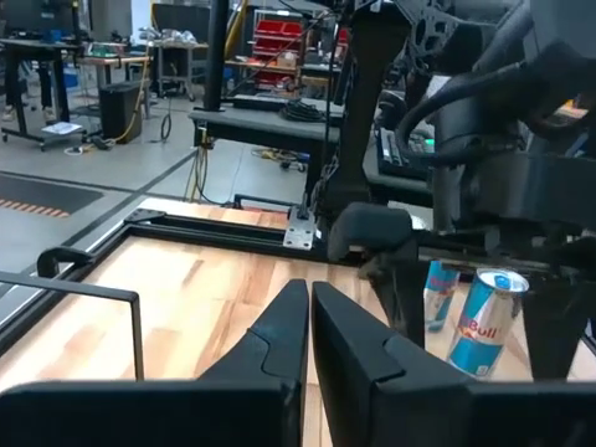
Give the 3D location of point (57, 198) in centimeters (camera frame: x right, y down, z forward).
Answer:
(-178.3, -18.9, 286.3)

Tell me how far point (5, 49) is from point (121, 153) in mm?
1395

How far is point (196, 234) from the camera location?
0.72m

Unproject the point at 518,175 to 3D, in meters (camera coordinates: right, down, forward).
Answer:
(0.108, -0.023, 0.204)

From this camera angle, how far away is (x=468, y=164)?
248 millimetres

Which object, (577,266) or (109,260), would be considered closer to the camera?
(577,266)

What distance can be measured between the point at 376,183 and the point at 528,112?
0.77 metres

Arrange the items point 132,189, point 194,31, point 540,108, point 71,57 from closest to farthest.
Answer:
point 540,108, point 132,189, point 71,57, point 194,31

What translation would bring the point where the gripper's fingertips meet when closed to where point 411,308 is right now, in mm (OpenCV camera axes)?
(62, 29, 127)

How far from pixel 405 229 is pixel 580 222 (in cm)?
8.0

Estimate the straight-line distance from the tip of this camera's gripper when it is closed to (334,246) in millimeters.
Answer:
145

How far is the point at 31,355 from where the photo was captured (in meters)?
0.43

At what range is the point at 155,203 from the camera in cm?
84.1

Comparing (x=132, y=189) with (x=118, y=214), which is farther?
(x=132, y=189)

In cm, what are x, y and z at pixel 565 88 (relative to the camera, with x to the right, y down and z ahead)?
(13.3, -6.7, 20.8)

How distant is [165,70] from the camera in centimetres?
541.1

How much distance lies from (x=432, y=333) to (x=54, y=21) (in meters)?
4.72

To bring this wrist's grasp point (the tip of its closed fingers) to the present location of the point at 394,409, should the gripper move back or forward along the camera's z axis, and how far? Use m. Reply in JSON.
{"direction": "back", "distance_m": 0.057}

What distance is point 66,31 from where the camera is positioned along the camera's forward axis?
3.92 m

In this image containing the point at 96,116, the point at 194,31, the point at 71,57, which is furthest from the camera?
the point at 194,31

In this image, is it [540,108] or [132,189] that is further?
[132,189]

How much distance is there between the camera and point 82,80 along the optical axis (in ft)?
15.71

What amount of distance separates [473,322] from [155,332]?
376 mm

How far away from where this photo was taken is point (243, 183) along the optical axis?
131.18 inches

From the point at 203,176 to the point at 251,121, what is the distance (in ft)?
1.09

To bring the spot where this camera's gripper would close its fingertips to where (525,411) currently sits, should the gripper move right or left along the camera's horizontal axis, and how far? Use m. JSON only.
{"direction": "right", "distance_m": 0.017}

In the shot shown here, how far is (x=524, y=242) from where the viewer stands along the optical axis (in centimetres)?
24.2
